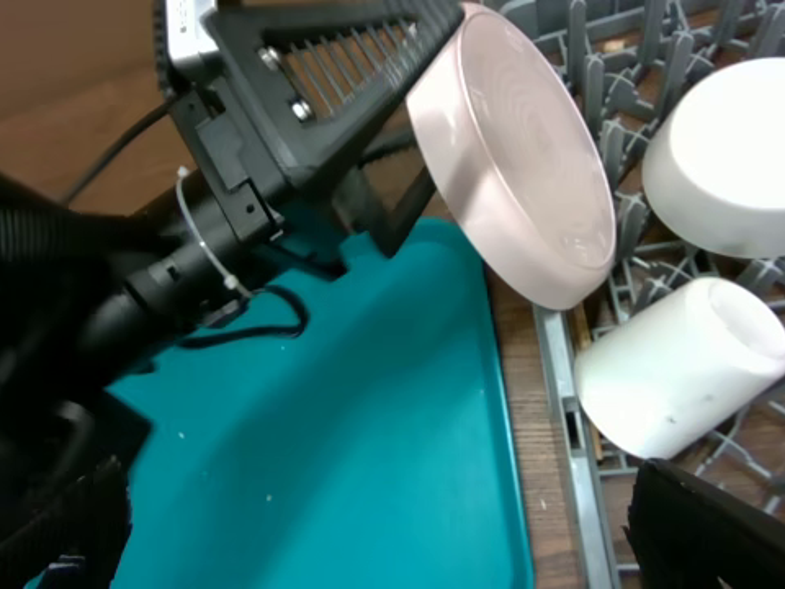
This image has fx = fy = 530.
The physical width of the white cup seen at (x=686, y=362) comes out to 6 centimeters.
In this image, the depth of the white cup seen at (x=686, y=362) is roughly 25 centimeters.
